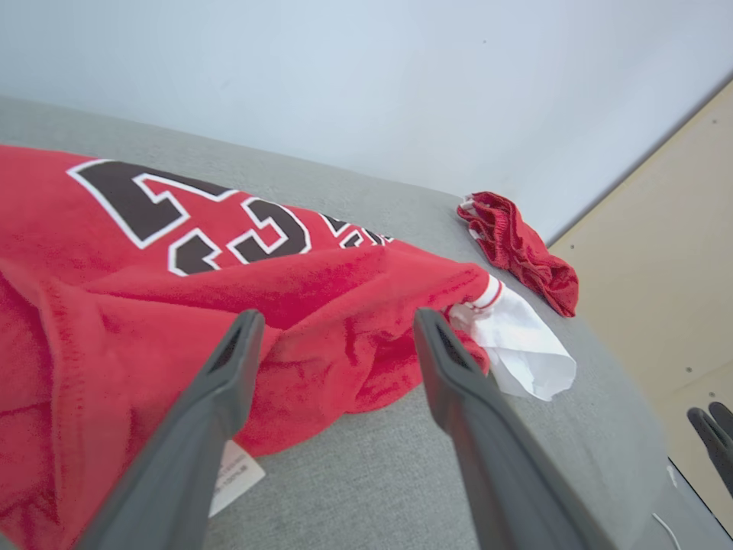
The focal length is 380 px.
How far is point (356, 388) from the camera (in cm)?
21.6
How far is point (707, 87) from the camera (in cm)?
100.3
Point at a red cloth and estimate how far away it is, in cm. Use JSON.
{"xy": [511, 243], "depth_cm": 44.7}
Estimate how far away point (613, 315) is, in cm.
116.8
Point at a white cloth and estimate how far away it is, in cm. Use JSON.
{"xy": [534, 367], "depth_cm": 28.7}
